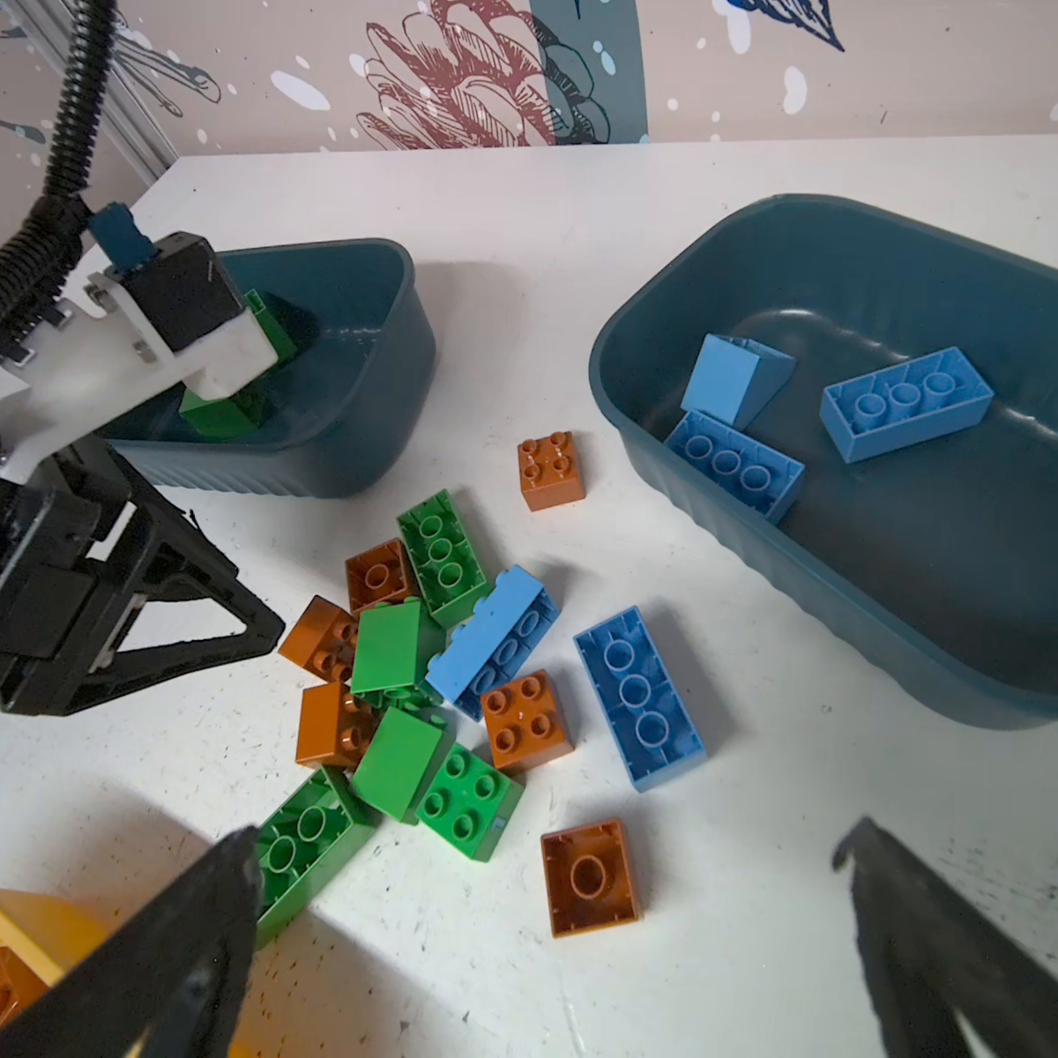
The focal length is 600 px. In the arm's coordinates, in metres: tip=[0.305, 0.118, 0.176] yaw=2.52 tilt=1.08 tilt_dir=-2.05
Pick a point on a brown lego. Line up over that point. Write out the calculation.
Brown lego: at (586, 861)
Where the gripper would land: (661, 911)
Gap right in the picture ≈ -0.024 m
Gap up in the picture ≈ 0.015 m
Picture right, in the arm's axes = (cos(yaw), sin(yaw)) = (cos(2.52), sin(2.52)) = (-0.813, 0.582)
Picture up, in the arm's axes = (-sin(yaw), cos(yaw)) = (-0.582, -0.813)
Move = gap right × picture right + gap up × picture up = -0.024 × (-0.813, 0.582) + 0.015 × (-0.582, -0.813) = (0.011, -0.026) m
New position = tip + move = (0.305, 0.118) + (0.011, -0.026) = (0.316, 0.092) m
Distance to move = √(0.011² + (-0.026)²) = 0.028 m
Lined up already (within 0.02 m)? 0.028 ≥ 0.02, so no
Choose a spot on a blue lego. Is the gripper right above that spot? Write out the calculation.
Blue lego: at (644, 711)
Where the gripper would land: (661, 911)
Gap right in the picture ≈ 0.002 m
Gap up in the picture ≈ 0.066 m
Picture right, in the arm's axes = (cos(yaw), sin(yaw)) = (cos(2.52), sin(2.52)) = (-0.813, 0.582)
Picture up, in the arm's axes = (-sin(yaw), cos(yaw)) = (-0.582, -0.813)
Move = gap right × picture right + gap up × picture up = 0.002 × (-0.813, 0.582) + 0.066 × (-0.582, -0.813) = (-0.040, -0.052) m
New position = tip + move = (0.305, 0.118) + (-0.040, -0.052) = (0.265, 0.066) m
Distance to move = √((-0.040)² + (-0.052)²) = 0.066 m
Lined up (within 0.02 m)? 0.066 ≥ 0.02, so no
